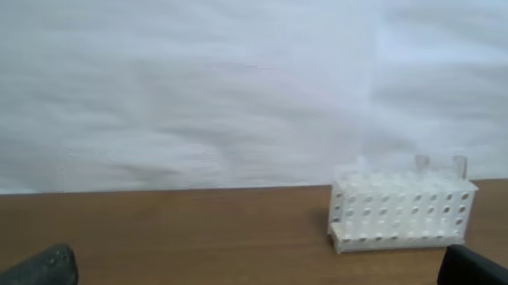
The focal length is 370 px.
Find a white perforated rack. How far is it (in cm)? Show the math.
Location: (402, 209)
Endpoints: (330, 206), (472, 198)
Span in pixels = sqrt((472 - 330)^2 + (206 - 198)^2) = 142 px
Actual span ≈ 18.8 cm
Distance = focal length * actual span / span in pixels = 370 * 18.8 / 142 = 49.0 cm
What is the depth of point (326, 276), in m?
0.44
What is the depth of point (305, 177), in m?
0.67
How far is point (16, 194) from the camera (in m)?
0.61
